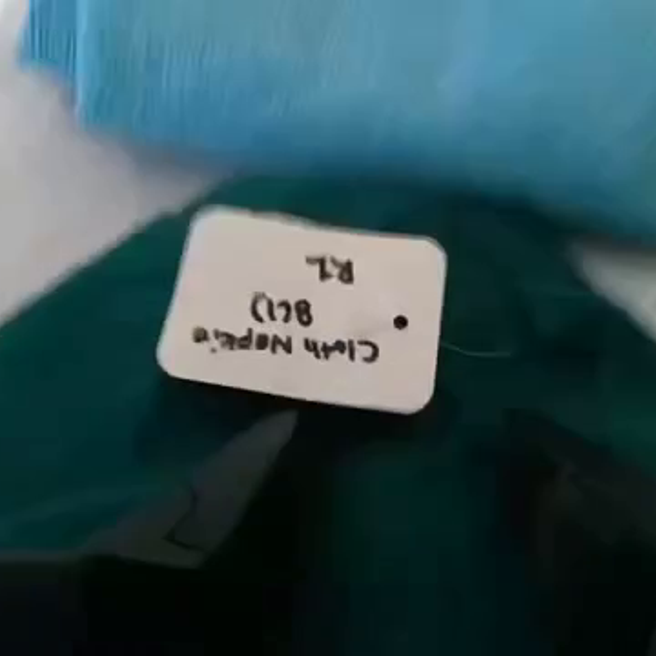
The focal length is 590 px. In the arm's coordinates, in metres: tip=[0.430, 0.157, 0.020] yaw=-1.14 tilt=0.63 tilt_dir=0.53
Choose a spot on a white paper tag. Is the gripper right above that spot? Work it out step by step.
White paper tag: at (301, 312)
Going straight down, the gripper lands at: (408, 435)
Error right in the picture ~ -0.018 m
Error up in the picture ~ 0.018 m
Picture right, in the arm's axes = (cos(yaw), sin(yaw)) = (cos(-1.14), sin(-1.14)) = (0.418, -0.909)
Picture up, in the arm's axes = (-sin(yaw), cos(yaw)) = (0.909, 0.418)
Move = error right * picture right + error up * picture up = -0.018 * (0.418, -0.909) + 0.018 * (0.909, 0.418) = (0.009, 0.024) m
Goal = tip + move = (0.430, 0.157) + (0.009, 0.024) = (0.439, 0.181) m
Distance to move = sqrt(0.009**2 + 0.024**2) = 0.026 m
Lined up (within 0.02 m)? 0.026 >= 0.02, so no
